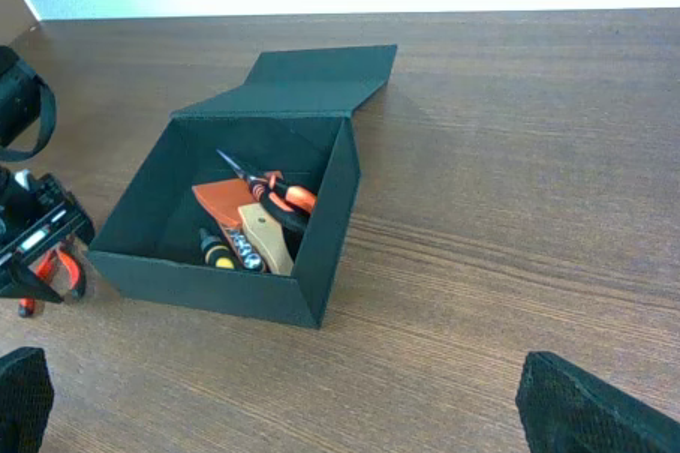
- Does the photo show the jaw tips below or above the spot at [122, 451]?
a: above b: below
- a
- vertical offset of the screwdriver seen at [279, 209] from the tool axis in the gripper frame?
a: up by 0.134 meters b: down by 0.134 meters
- b
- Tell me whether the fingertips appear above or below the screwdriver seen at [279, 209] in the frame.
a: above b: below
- b
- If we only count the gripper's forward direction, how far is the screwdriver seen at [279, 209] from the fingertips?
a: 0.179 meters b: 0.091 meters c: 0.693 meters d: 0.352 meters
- d
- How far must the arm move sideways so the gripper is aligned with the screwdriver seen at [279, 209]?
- left by 0.006 meters
